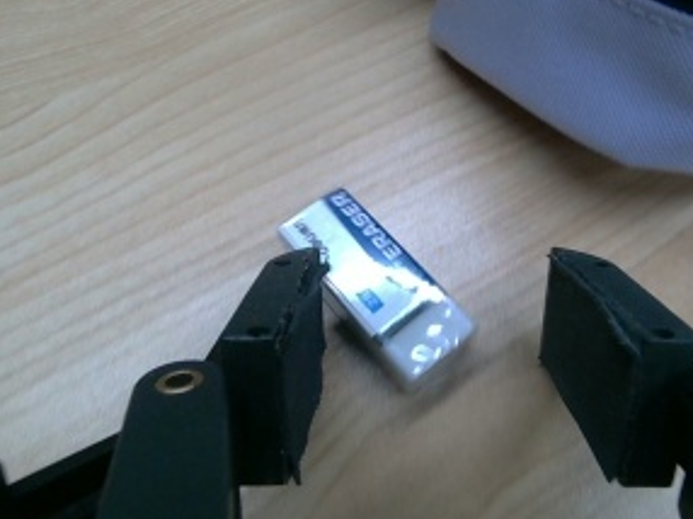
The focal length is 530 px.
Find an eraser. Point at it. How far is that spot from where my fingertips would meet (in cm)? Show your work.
Where the fingertips would meet: at (427, 294), depth ≈ 11.4 cm
Eraser: at (384, 294), depth ≈ 10.4 cm
Forward = object depth − fingertip depth = 10.4 − 11.4 = -1.0 cm
Right of the fingertips ≈ -0.9 cm
Down from the fingertips ≈ -0.1 cm
Distance = √(forward² + right² + down²) = √((-1.0)² + (-0.9)² + (-0.1)²) = 1.3 cm
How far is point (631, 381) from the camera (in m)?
0.07
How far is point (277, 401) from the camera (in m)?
0.07
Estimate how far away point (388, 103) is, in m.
0.14
